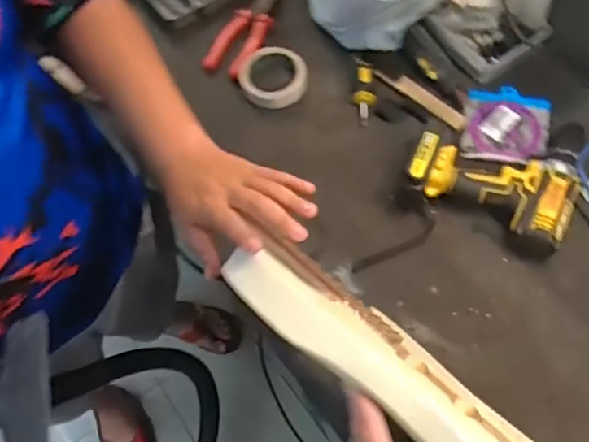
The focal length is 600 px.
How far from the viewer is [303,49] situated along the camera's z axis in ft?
3.039

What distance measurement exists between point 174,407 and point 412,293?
0.887 m

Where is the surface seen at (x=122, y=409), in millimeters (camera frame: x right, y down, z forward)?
(-398, 436, 1382)

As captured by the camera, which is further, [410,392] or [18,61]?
[18,61]

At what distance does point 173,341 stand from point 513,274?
0.906 metres

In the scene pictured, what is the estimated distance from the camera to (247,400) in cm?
145.8

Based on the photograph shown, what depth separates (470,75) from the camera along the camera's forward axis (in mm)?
877

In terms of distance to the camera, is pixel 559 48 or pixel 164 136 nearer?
pixel 164 136

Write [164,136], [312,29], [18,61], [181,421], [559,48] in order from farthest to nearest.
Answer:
1. [181,421]
2. [312,29]
3. [559,48]
4. [164,136]
5. [18,61]

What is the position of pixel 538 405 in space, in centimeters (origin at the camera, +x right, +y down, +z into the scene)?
(27.7, 20.9, 67.7)

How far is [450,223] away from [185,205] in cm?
37.4

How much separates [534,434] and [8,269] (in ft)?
1.893

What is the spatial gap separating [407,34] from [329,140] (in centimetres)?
20.6

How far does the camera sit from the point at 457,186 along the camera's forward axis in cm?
75.4

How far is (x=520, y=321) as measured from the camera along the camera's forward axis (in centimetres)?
71.1

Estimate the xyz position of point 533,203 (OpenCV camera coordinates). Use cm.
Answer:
(29.1, -2.1, 72.6)

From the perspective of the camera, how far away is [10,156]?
522mm

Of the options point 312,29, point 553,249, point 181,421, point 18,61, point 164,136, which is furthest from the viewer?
point 181,421

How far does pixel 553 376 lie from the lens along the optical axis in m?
0.690

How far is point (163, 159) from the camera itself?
23.09 inches

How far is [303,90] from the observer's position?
886mm

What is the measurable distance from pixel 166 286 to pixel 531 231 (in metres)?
0.624

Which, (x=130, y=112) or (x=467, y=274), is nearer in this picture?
(x=130, y=112)
